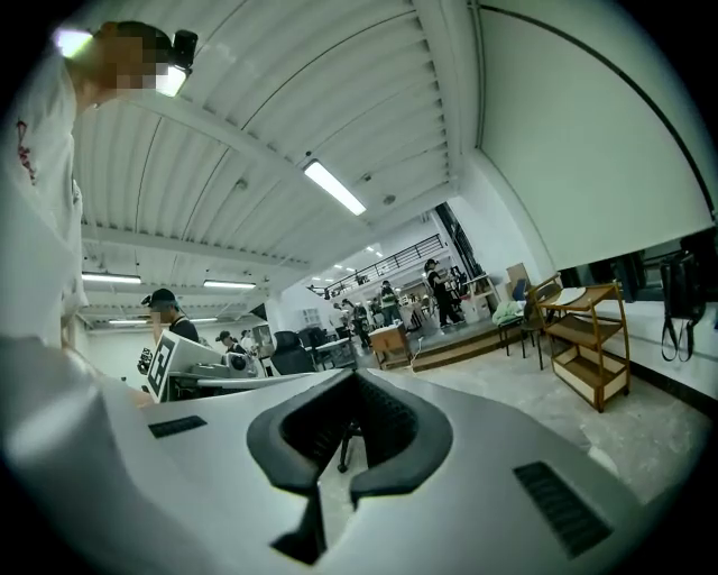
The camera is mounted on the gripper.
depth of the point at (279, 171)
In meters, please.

Roughly 1.540 meters from the viewpoint.

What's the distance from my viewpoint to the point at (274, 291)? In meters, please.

Roughly 4.442 meters from the viewpoint.

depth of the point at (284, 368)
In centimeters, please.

123.4 centimeters, roughly.

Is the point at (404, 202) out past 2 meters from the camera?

yes

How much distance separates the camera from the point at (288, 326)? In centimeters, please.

437.3 centimeters from the camera.

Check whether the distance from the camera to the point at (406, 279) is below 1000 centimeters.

yes

